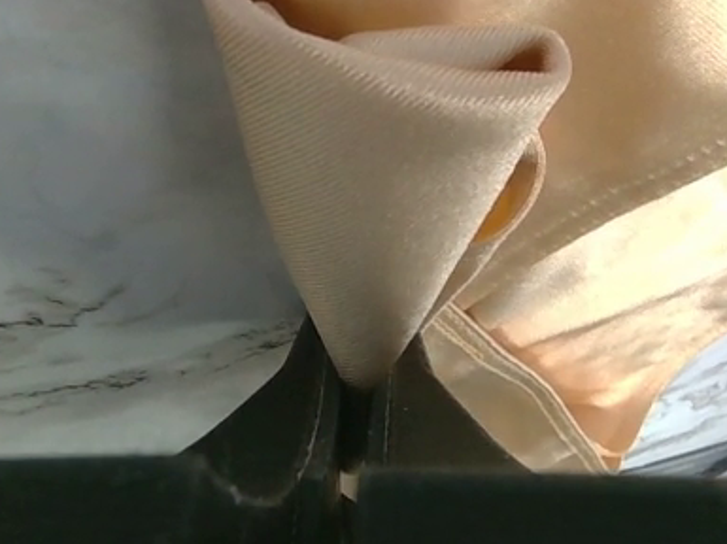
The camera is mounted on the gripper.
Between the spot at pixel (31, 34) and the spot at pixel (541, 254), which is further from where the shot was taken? the spot at pixel (541, 254)
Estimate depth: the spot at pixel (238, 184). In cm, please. 11.0 centimeters
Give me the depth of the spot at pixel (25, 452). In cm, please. 15.3 centimeters
